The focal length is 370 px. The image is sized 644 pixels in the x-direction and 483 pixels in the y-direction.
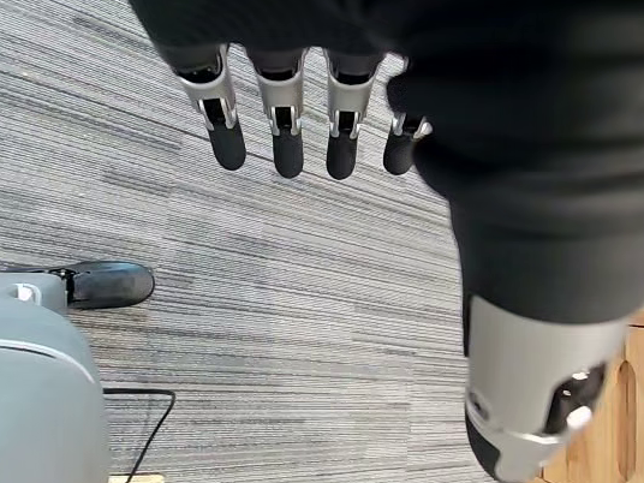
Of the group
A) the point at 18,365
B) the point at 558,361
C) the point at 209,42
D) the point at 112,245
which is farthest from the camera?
the point at 112,245

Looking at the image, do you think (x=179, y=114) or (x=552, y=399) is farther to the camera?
(x=179, y=114)

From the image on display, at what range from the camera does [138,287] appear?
562 mm

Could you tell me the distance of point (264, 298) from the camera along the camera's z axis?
649 mm

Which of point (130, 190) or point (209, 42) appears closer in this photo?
point (209, 42)

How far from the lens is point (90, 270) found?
1.746ft

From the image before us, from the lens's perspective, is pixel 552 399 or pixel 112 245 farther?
pixel 112 245

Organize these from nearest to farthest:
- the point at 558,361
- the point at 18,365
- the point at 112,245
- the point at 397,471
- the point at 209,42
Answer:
the point at 558,361 < the point at 209,42 < the point at 18,365 < the point at 112,245 < the point at 397,471

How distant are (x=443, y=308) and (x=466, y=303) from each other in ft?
2.643

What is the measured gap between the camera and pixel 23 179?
532mm

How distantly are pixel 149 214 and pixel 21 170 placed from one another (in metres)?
0.168

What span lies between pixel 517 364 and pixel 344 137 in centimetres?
12.8

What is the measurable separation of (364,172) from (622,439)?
2.336 feet

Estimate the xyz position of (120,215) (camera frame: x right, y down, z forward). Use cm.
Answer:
(-30.5, -3.8, 57.6)

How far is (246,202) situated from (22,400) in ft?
1.634

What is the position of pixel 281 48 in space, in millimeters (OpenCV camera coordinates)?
(-9, -41, 81)

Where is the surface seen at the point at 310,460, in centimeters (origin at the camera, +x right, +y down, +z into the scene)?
(-2.3, 39.5, 66.2)

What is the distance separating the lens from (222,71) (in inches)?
5.05

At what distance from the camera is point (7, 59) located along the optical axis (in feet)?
1.760

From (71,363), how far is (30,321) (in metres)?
0.037

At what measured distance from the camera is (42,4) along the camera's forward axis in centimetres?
55.9

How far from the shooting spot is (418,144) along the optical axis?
0.228 feet

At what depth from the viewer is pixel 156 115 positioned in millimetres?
604
